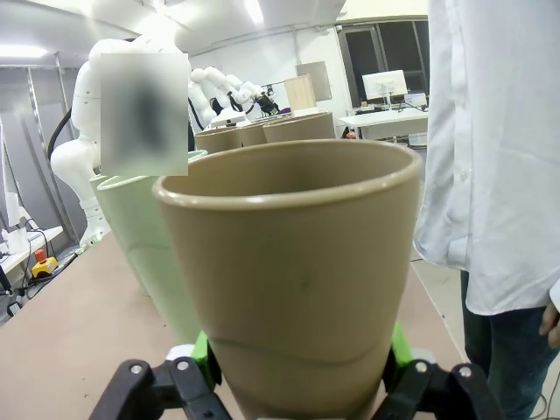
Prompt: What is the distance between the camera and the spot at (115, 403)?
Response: 6.8 cm

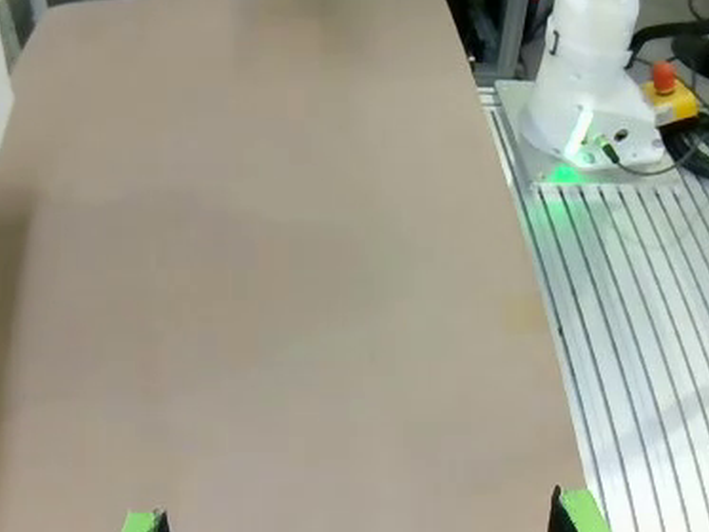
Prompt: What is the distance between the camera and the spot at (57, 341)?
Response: 55.9 cm

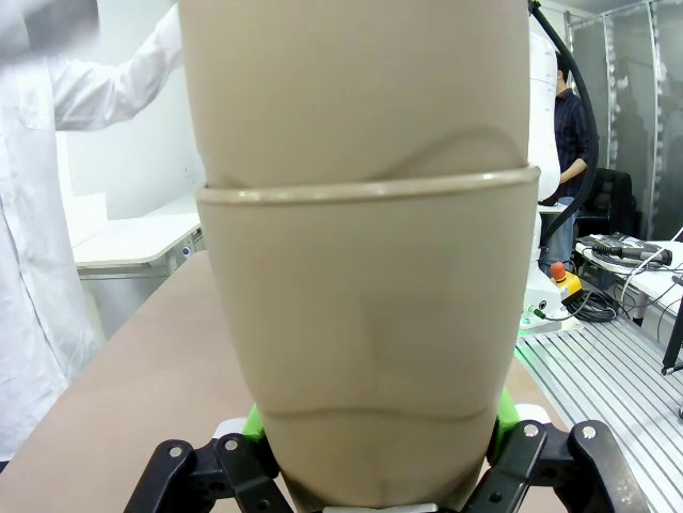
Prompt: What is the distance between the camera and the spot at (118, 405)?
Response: 38.8 cm

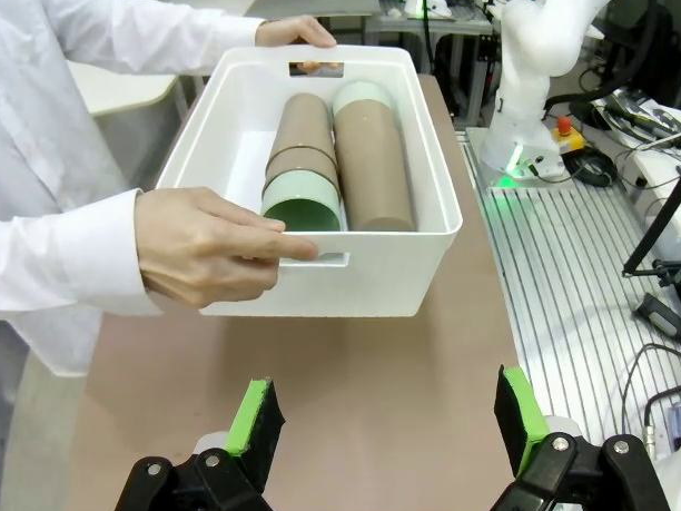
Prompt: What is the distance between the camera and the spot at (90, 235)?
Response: 24.3 cm

